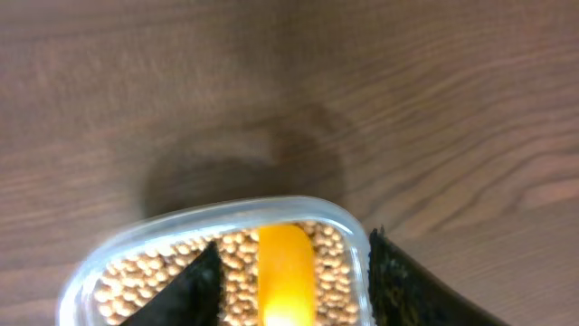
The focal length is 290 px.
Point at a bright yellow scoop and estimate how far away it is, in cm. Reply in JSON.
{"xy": [286, 279], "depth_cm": 15.4}
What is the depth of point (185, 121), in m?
0.204
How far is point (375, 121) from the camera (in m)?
0.220
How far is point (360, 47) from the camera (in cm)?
21.2
